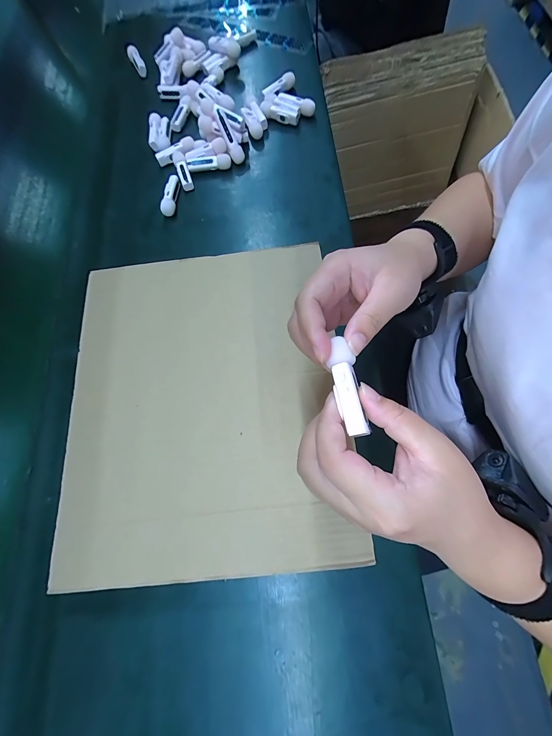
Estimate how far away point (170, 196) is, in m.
0.40
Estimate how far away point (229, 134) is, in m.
0.40
